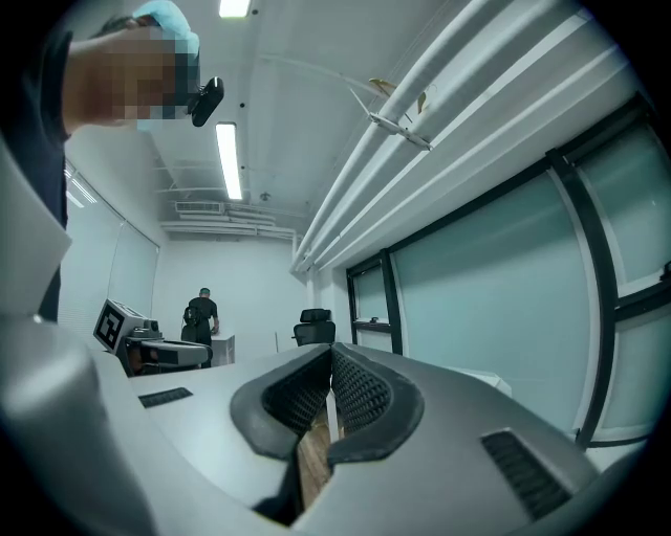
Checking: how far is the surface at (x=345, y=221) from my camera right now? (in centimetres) Depth: 155.8 cm.
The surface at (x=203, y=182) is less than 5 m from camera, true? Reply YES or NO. YES.
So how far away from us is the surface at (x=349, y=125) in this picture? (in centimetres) Depth: 159.5 cm.
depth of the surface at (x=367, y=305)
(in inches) 87.3 in, roughly.
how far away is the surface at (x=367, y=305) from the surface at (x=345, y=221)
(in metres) Just about 1.266 m.
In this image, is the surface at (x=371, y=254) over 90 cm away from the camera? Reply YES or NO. YES.
